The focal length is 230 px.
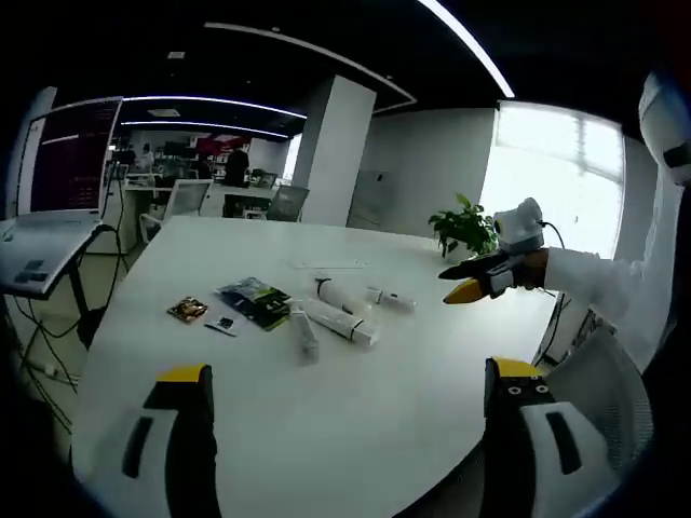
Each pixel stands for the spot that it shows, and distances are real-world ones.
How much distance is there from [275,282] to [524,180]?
271.4 cm

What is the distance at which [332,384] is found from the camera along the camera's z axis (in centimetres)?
26.3

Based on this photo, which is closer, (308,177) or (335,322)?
(335,322)

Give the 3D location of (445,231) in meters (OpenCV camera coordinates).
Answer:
(0.489, -0.137, 1.090)

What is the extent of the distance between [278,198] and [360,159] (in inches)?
56.79

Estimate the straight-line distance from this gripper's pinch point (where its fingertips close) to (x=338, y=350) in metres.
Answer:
0.230

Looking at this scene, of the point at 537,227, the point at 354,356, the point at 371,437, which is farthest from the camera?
the point at 354,356

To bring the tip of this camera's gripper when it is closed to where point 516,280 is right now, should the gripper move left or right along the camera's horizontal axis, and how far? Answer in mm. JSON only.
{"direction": "right", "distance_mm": 224}

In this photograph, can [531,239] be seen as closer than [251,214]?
Yes

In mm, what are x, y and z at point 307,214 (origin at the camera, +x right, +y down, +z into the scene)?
(-588, -600, 3030)

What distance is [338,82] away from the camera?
2.449 meters

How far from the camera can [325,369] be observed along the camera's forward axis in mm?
288

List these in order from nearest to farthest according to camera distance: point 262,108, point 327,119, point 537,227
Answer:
point 537,227
point 327,119
point 262,108

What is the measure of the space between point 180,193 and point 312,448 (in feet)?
5.794

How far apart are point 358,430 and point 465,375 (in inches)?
8.67

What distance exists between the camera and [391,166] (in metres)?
3.550

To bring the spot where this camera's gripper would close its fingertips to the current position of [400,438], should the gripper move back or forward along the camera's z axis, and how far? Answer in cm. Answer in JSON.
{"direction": "forward", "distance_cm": 7.0}

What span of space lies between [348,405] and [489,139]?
3072 millimetres

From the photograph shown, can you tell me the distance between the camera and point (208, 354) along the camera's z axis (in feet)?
0.806

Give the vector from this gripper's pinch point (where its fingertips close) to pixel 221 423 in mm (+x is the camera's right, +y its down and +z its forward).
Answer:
(-131, 122, 36)

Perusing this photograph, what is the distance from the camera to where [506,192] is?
2.098 m

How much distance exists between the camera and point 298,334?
32.0cm

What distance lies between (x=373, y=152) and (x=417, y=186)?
4.371 ft

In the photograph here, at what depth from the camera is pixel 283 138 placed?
5180 mm

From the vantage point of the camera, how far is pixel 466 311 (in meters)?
0.567

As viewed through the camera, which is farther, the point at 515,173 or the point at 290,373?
the point at 515,173

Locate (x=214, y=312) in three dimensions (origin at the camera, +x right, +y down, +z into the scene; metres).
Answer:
(-0.234, 0.094, 0.333)
